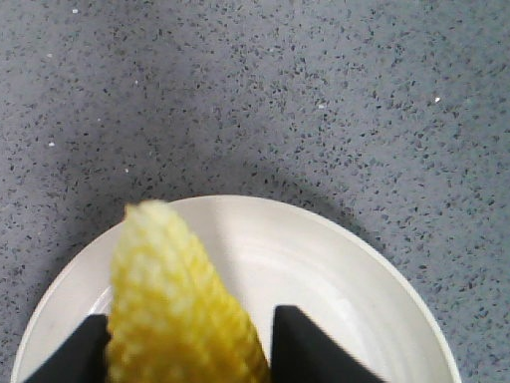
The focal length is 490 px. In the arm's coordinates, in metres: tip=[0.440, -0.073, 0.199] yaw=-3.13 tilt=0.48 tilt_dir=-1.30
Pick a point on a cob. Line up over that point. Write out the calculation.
Cob: pixel (180, 338)
Going straight down, the gripper lands at: (189, 341)
Gap right in the picture ≈ 0.001 m
Gap up in the picture ≈ 0.004 m
Picture right, in the arm's axes = (cos(yaw), sin(yaw)) = (cos(-3.13), sin(-3.13)) = (-1.000, -0.012)
Picture up, in the arm's axes = (-sin(yaw), cos(yaw)) = (0.012, -1.000)
Move = gap right × picture right + gap up × picture up = 0.001 × (-1.000, -0.012) + 0.004 × (0.012, -1.000) = (-0.001, -0.004) m
New position = tip + move = (0.440, -0.073) + (-0.001, -0.004) = (0.439, -0.077) m
Length of the move = √((-0.001)² + (-0.004)²) = 0.004 m
Lined up before moving (within 0.02 m)? 0.004 < 0.02, so yes
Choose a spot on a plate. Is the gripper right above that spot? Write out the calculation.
Plate: pixel (330, 270)
Going straight down, the gripper lands at: (189, 341)
Gap right in the picture ≈ 0.053 m
Gap up in the picture ≈ 0.015 m
Picture right, in the arm's axes = (cos(yaw), sin(yaw)) = (cos(-3.13), sin(-3.13)) = (-1.000, -0.012)
Picture up, in the arm's axes = (-sin(yaw), cos(yaw)) = (0.012, -1.000)
Move = gap right × picture right + gap up × picture up = 0.053 × (-1.000, -0.012) + 0.015 × (0.012, -1.000) = (-0.053, -0.016) m
New position = tip + move = (0.440, -0.073) + (-0.053, -0.016) = (0.387, -0.089) m
Length of the move = √((-0.053)² + (-0.016)²) = 0.055 m
Lined up (within 0.02 m)? 0.055 ≥ 0.02, so no
